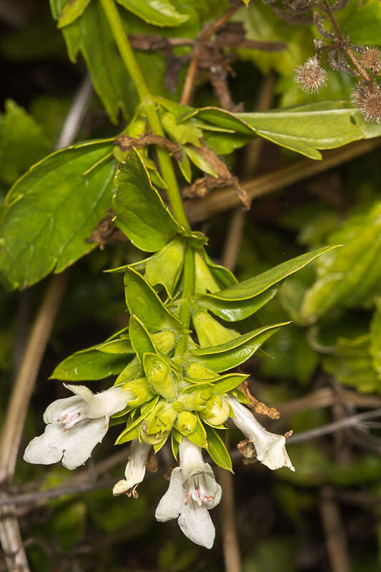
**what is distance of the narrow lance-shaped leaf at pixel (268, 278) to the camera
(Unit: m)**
That's 0.148m.

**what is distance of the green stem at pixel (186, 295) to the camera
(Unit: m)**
That's 0.162m.

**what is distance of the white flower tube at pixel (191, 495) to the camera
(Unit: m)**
That's 0.147m.

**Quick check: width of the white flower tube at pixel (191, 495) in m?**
I'd estimate 0.009m.

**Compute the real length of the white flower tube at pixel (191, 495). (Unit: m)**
Estimated 0.017m.

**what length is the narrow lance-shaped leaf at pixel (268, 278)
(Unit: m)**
Around 0.022m, longest side.

